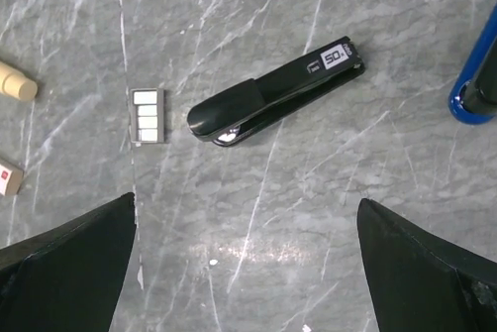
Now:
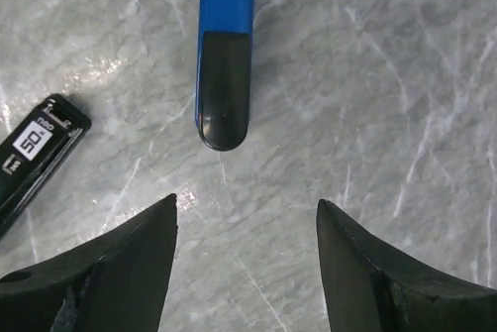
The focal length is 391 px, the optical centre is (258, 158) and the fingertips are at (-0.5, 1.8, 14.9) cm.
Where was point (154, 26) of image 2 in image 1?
[449, 13]
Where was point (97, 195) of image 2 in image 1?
[340, 128]
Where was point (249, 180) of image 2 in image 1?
[473, 165]
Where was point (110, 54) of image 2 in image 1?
[404, 24]
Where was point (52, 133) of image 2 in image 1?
[349, 57]
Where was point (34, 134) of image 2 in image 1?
[337, 53]
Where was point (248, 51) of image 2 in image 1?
out of view
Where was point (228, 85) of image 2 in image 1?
out of view
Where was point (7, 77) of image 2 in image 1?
[322, 20]
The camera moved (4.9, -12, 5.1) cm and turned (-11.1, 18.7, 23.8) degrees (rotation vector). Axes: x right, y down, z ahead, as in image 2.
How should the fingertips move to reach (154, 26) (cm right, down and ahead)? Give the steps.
In image 1: (449, 13)
Lens distortion: small
Corrected for the turn = (449, 13) rotated by (11.1, -18.7, -23.8) degrees = (233, -107)
Disparity in y = -107 − 26 = -133 px
Pixels from centre = -107 − 158 = -265 px
Depth = (focal length × move down − pixels from centre × move ahead) / disparity = (391 × (-12) − (-265) × 5.1) / (-133) = (-4692 − (-1351.5)) / (-133) = -3340.5 / (-133) = 25.1 cm
Right of the camera = (x − centre x) × depth / focal length = (154 − 258) × 25.1 / 391 = -6.7 cm
Down from the camera = (y − centre y) × depth / focal length = (26 − 158) × 25.1 / 391 = -8.5 cm
From the fingertips = (right, down, depth) − fingertips = (-6.7, -8.5, 25.1) − (-0.5, 1.8, 14.9) = (-6.2, -10.3, 10.2) cm
Between the fingers? no
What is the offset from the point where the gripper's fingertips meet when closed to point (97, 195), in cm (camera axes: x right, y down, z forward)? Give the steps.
In image 1: (340, 128)
Lens distortion: small
Corrected for the turn = (340, 128) rotated by (11.1, -18.7, -23.8) degrees = (179, 47)
Disparity in y = 47 − 195 = -148 px
Pixels from centre = 47 − 158 = -111 px
Depth = (focal length × move down − pixels from centre × move ahead) / disparity = (391 × (-12) − (-111) × 5.1) / (-148) = (-4692 − (-566.1)) / (-148) = -4125.9 / (-148) = 27.9 cm
Right of the camera = (x − centre x) × depth / focal length = (97 − 258) × 27.9 / 391 = -11.5 cm
Down from the camera = (y − centre y) × depth / focal length = (195 − 158) × 27.9 / 391 = 2.6 cm
From the fingertips = (right, down, depth) − fingertips = (-11.5, 2.6, 27.9) − (-0.5, 1.8, 14.9) = (-11.0, 0.8, 13.0) cm
Between the fingers? no
